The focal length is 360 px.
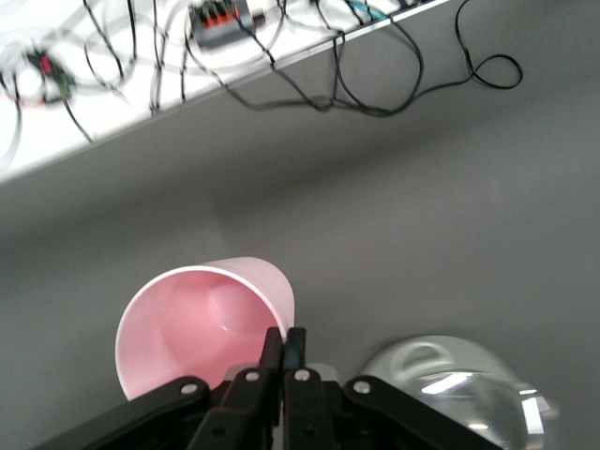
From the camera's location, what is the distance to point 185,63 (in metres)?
0.578

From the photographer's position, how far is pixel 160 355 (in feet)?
0.558

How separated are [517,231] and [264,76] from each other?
18.05 inches

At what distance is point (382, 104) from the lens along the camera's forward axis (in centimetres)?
55.8

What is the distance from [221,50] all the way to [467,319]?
57.3 centimetres

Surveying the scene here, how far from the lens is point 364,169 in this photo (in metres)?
0.565

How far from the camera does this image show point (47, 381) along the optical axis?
619mm

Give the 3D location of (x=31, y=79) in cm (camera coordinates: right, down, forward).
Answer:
(-45.1, -24.5, 59.8)

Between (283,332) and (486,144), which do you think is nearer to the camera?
(283,332)

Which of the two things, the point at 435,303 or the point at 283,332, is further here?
the point at 435,303

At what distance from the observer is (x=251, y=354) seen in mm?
207

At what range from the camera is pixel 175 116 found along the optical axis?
0.583m

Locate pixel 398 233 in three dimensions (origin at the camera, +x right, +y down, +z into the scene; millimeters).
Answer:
(150, 12, 565)

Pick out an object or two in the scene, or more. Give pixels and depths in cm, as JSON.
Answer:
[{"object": "pink cup", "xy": [201, 324], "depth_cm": 20.5}]

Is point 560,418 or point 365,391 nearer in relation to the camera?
point 365,391

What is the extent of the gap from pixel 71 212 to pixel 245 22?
418mm

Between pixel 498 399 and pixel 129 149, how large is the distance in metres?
0.673

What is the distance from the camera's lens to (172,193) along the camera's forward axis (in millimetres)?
589
